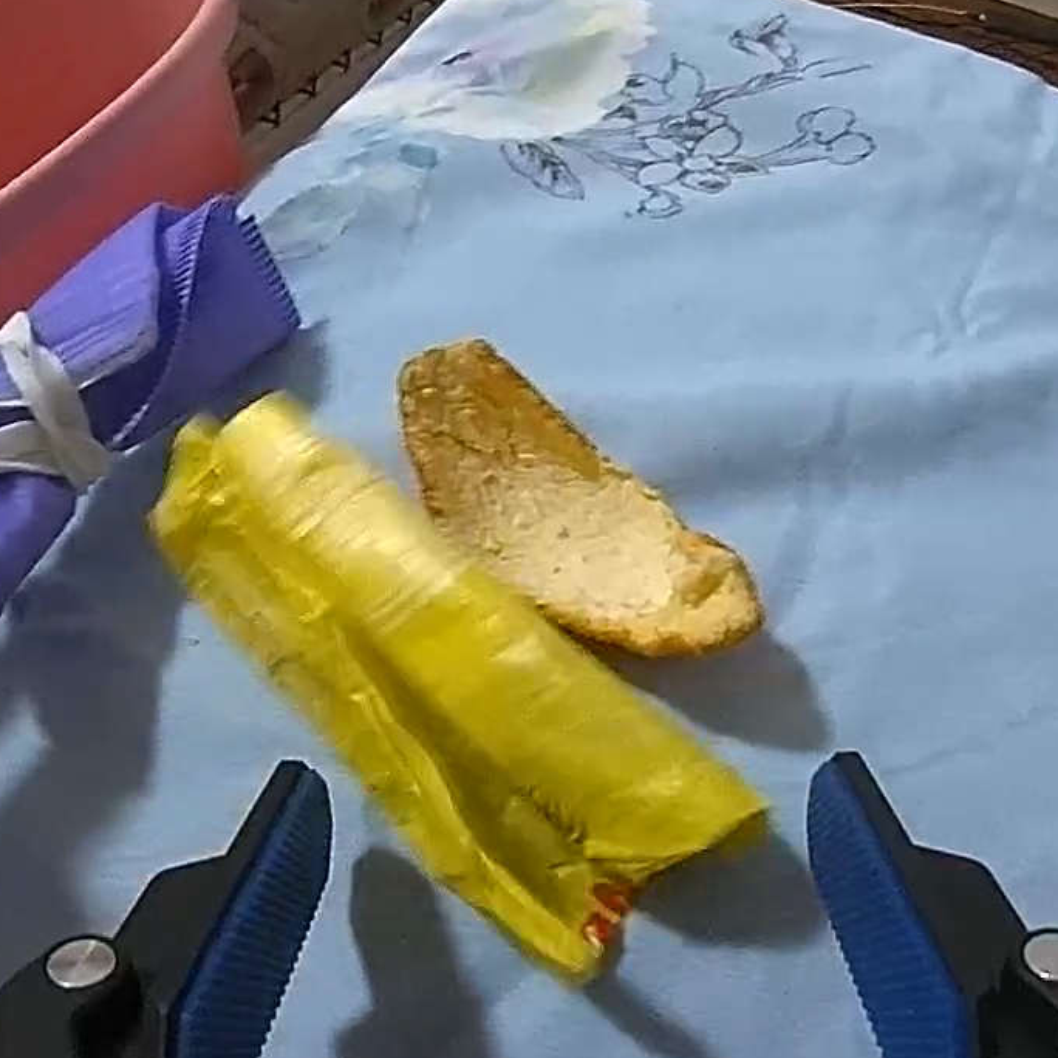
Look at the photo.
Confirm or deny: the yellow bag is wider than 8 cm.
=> no
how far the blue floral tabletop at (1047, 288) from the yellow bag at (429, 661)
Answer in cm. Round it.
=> roughly 15 cm
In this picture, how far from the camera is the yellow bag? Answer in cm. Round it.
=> roughly 12 cm
